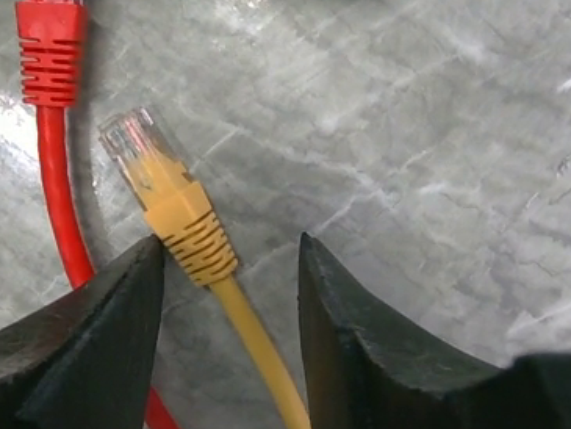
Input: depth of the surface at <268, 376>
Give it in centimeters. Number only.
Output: 15.5
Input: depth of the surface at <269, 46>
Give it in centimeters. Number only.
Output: 14.4
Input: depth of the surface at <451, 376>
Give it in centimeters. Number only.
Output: 7.1
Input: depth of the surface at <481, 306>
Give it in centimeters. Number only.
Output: 16.2
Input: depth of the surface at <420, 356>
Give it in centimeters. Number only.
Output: 8.1
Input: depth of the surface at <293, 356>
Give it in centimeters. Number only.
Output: 16.0
